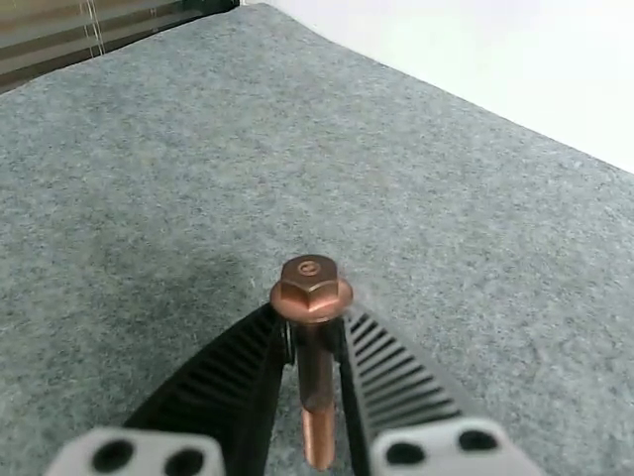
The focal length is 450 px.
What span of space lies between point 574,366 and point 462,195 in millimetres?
153

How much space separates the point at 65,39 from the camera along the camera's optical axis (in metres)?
0.456

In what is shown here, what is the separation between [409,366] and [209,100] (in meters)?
0.377

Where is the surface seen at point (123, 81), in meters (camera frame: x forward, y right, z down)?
(0.425, -0.184, -0.146)

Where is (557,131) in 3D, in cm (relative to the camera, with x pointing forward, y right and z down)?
(43.6, 23.3, -10.2)

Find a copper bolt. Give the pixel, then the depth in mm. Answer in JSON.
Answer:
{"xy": [312, 297], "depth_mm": 118}

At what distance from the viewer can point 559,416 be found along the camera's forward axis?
9.92 inches

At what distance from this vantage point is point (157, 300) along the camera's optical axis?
0.274 metres

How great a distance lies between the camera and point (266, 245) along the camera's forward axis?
0.312 m

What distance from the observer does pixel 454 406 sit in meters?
0.088

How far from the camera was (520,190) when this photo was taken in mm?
383

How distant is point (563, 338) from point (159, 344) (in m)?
0.250

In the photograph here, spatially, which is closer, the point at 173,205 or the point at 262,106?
the point at 173,205

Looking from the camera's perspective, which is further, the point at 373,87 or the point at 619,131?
the point at 373,87

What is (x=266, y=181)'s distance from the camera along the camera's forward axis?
1.164 feet

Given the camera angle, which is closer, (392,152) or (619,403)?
(619,403)

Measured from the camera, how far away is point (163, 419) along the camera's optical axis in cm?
8.6

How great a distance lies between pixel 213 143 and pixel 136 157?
6.2 centimetres
